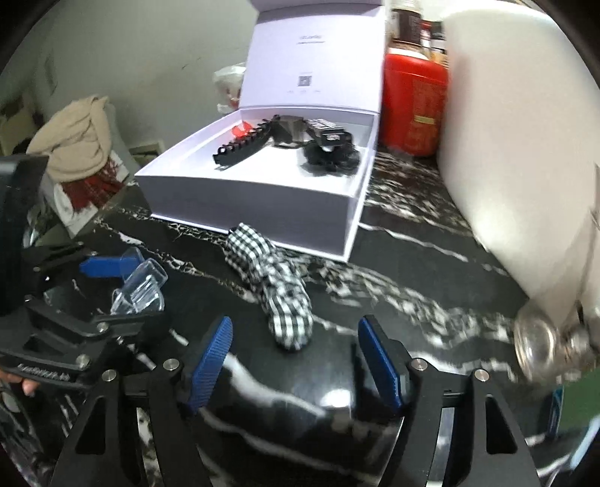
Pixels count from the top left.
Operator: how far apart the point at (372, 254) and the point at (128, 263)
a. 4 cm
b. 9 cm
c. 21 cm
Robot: c
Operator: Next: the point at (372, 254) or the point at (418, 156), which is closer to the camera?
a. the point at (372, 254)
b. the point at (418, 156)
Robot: a
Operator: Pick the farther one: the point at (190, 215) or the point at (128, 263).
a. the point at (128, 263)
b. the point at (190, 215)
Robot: b
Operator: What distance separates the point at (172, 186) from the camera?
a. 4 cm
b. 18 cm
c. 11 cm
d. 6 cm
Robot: b
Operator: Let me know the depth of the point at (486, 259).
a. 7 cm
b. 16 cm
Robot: b
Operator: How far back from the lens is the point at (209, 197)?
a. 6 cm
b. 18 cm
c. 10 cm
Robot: b
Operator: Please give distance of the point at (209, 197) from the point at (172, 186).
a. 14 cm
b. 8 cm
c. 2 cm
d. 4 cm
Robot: d
